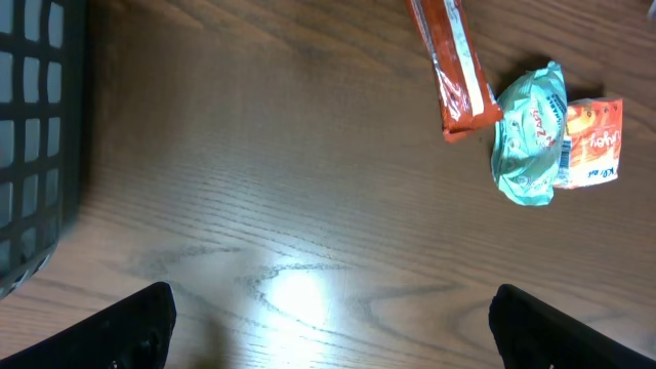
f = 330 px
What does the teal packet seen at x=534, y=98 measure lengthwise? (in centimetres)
~11.7 centimeters
